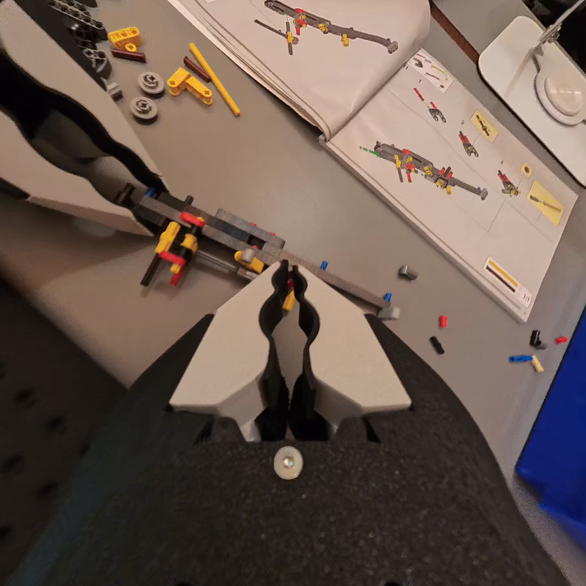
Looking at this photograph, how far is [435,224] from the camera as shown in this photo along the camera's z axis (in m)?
0.242

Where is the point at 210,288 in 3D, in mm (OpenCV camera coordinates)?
(-61, -4, 184)

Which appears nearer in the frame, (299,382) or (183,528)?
(183,528)

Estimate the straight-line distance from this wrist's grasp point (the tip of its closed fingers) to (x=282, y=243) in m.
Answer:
0.047

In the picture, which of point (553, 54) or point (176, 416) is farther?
point (553, 54)

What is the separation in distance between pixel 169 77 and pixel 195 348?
9.60 inches

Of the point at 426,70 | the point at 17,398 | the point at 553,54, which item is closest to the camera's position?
the point at 17,398

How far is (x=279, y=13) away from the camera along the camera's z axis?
0.782ft

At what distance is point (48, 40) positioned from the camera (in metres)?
0.116

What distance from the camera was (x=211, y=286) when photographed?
7.25 inches

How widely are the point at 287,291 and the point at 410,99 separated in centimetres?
25.6

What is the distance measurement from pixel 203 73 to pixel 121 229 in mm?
158

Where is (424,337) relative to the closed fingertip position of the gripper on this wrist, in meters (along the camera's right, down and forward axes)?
(0.119, 0.055, 0.068)

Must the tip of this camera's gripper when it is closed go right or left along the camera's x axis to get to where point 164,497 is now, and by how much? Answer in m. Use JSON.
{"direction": "left", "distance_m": 0.023}

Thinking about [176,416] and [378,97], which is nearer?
[176,416]

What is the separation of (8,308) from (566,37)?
2511 mm

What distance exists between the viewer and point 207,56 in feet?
0.711

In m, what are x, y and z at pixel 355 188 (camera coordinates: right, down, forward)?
(0.058, -0.099, 0.231)

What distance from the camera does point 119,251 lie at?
0.567 feet

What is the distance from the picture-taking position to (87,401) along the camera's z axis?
13.8 cm

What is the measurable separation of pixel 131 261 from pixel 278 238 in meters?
0.106

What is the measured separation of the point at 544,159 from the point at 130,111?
45.5cm

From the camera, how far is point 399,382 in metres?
0.070

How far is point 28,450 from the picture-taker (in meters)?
0.127

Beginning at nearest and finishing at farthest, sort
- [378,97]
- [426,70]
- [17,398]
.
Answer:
1. [17,398]
2. [378,97]
3. [426,70]

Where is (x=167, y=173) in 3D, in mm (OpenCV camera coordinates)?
(-98, -93, 191)

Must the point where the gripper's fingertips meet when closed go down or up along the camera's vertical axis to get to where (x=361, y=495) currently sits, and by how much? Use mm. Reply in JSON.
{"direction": "down", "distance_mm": 52}
